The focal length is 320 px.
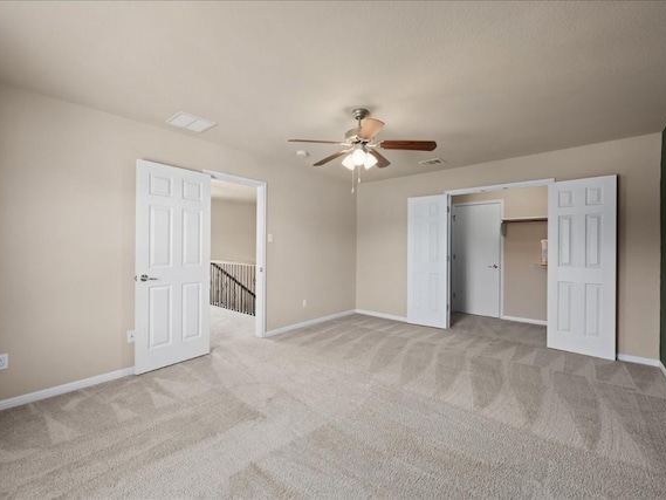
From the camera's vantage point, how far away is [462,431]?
7.49ft

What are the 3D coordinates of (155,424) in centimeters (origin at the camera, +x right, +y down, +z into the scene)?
(-129, 126, 228)

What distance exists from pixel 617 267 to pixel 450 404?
2.80m

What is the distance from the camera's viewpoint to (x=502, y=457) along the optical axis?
201cm

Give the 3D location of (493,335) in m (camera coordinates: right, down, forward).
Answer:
(2.33, 1.24, 4.76)

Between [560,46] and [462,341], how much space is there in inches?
138

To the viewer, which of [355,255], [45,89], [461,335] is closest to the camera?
[45,89]

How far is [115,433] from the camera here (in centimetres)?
216

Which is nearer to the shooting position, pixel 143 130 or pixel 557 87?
pixel 557 87

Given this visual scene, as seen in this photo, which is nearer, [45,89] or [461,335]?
[45,89]

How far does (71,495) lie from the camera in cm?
161

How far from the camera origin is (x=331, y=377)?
3.14 meters

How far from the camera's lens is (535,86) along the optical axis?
2539 mm

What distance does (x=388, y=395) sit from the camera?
9.21ft

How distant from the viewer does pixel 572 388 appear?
3.00 m

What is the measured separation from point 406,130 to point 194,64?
6.96 ft

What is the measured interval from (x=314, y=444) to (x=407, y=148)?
2.42m

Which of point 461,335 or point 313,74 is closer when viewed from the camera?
point 313,74

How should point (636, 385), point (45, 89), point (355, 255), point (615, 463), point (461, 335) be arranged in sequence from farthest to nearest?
1. point (355, 255)
2. point (461, 335)
3. point (636, 385)
4. point (45, 89)
5. point (615, 463)

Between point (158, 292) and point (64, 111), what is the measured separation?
1809 mm

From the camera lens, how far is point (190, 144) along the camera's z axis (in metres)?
3.62

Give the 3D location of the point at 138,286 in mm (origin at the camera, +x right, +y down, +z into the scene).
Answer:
(-1934, 361, 3130)

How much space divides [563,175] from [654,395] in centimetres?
255
